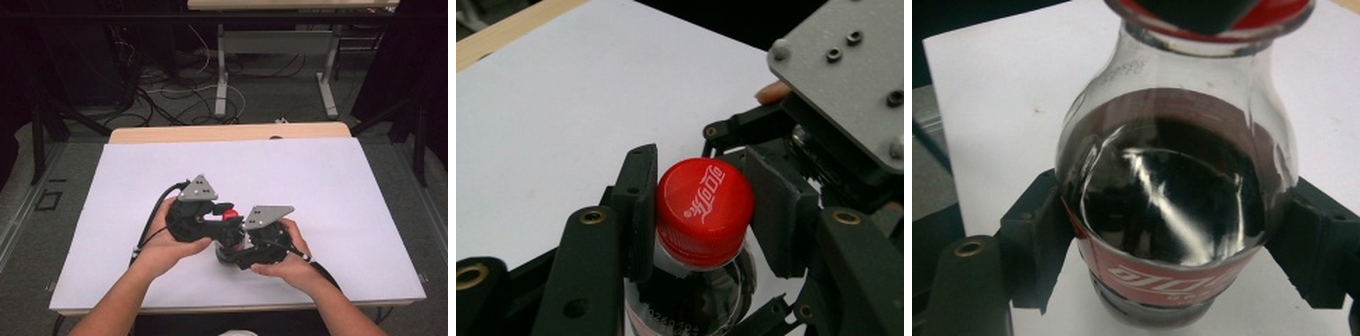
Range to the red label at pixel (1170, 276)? 7.4cm.
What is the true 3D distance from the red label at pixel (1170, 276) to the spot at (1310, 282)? 3.8cm.
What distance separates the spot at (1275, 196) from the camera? 7.7cm.
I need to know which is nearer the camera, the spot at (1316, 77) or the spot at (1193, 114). The spot at (1193, 114).
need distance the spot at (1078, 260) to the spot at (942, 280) 14.1cm.
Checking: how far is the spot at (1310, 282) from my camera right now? 7.9cm.
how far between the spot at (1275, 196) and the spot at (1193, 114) 3.2cm.
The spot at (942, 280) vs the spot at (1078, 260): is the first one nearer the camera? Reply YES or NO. YES.
